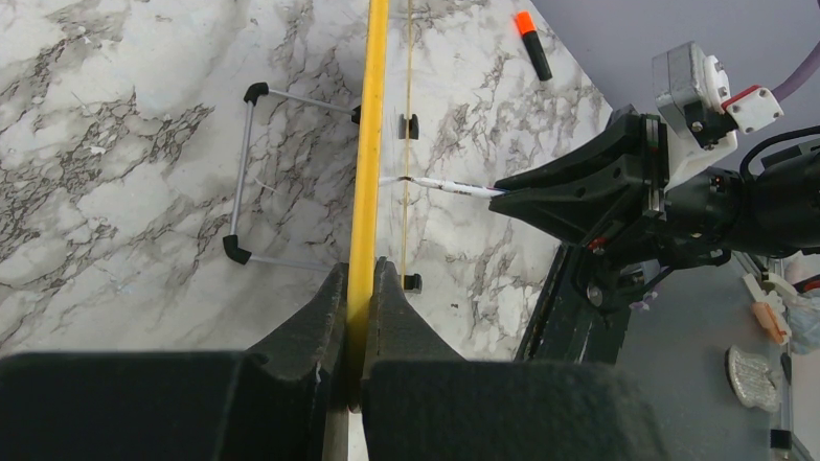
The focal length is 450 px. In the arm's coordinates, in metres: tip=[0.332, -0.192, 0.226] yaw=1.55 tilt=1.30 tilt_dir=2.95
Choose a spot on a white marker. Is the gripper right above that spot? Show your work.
White marker: pixel (443, 184)
Going straight down, the gripper lands at: (216, 340)
Error right in the image ≈ 0.206 m
Error up in the image ≈ 0.167 m
Image right, in the arm's axes = (cos(yaw), sin(yaw)) = (cos(1.55), sin(1.55)) = (0.021, 1.000)
Image up, in the arm's axes = (-sin(yaw), cos(yaw)) = (-1.000, 0.021)
Move = error right × image right + error up × image up = 0.206 × (0.021, 1.000) + 0.167 × (-1.000, 0.021) = (-0.163, 0.210) m
Target = tip + move = (0.332, -0.192) + (-0.163, 0.210) = (0.169, 0.018) m
Distance to move = √((-0.163)² + 0.210²) = 0.266 m
Lined up (within 0.02 m)? 0.266 ≥ 0.02, so no
